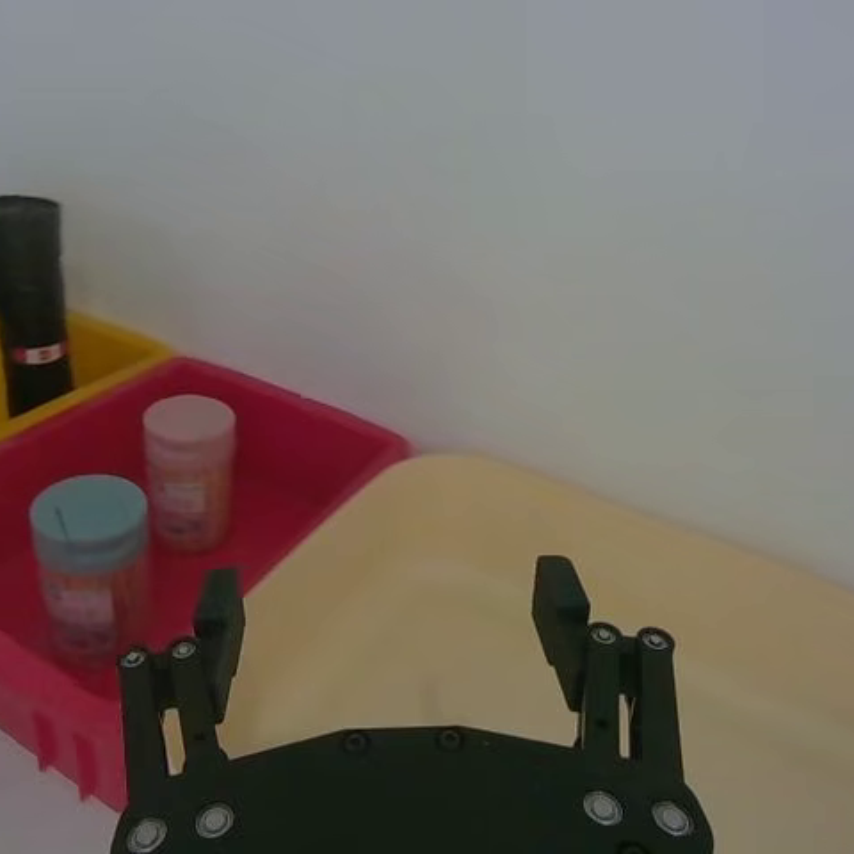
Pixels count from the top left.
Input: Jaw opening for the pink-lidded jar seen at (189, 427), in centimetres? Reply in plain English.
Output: A gripper closing on the pink-lidded jar seen at (189, 427) needs an opening of about 4.4 centimetres.
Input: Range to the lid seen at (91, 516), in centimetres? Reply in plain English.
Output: The range from the camera to the lid seen at (91, 516) is 30.1 centimetres.
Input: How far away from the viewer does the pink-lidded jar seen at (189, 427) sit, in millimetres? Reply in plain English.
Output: The z-distance from the camera to the pink-lidded jar seen at (189, 427) is 374 millimetres.
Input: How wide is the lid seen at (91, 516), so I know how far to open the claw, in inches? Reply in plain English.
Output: Edge to edge, the lid seen at (91, 516) spans 1.9 inches.
